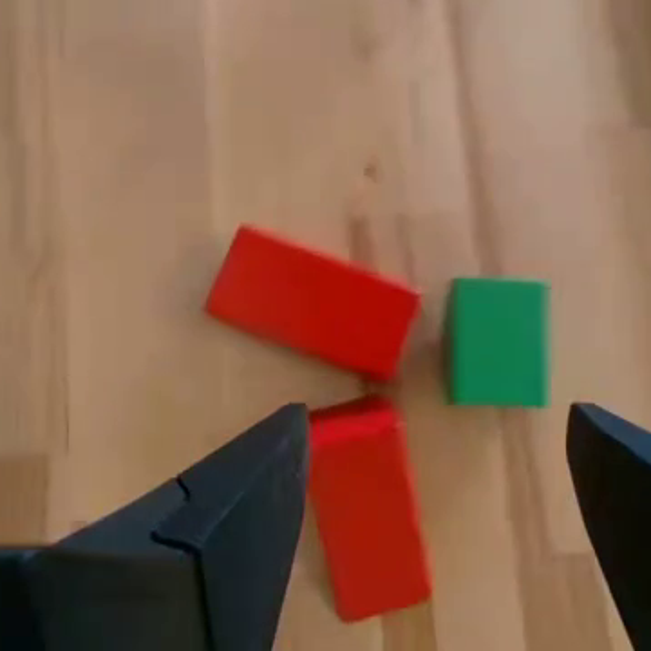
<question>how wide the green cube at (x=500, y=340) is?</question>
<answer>roughly 31 mm</answer>
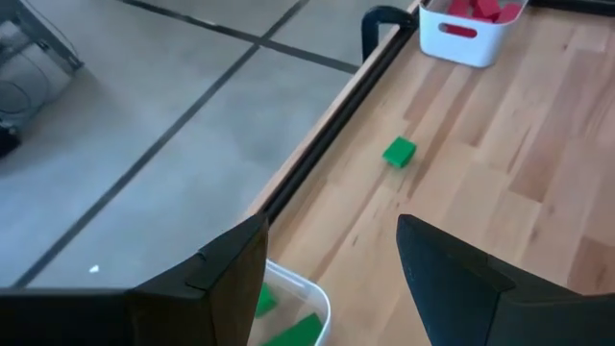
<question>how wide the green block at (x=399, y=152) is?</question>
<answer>roughly 43 mm</answer>
